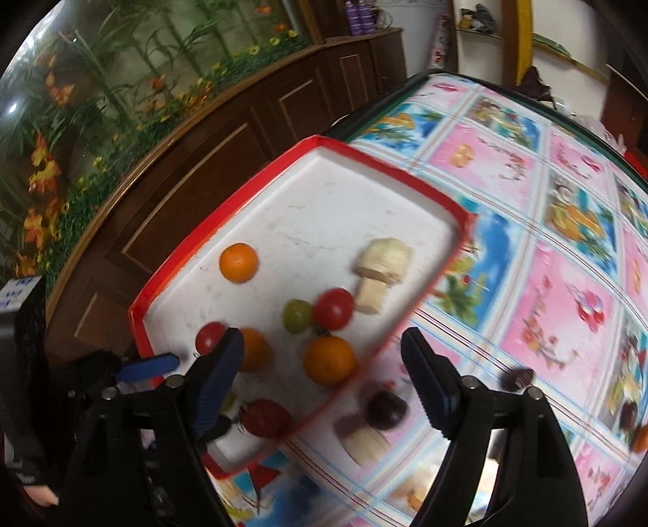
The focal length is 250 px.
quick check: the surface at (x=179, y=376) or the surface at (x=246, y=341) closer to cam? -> the surface at (x=179, y=376)
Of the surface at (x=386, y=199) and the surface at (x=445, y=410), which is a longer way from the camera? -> the surface at (x=386, y=199)
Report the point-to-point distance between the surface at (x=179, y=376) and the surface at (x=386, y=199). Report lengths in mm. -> about 221 millimetres
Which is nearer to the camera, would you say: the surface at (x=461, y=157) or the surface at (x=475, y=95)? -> the surface at (x=461, y=157)
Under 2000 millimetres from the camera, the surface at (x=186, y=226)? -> yes
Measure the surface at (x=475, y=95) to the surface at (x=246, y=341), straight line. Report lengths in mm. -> about 499 millimetres
